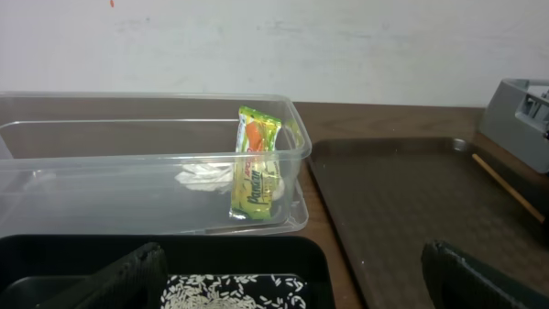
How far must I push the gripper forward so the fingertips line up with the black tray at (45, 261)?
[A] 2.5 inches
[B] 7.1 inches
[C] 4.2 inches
C
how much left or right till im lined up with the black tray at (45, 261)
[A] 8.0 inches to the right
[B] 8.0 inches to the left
B
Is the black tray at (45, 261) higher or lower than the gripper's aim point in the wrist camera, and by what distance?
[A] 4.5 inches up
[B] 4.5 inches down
B
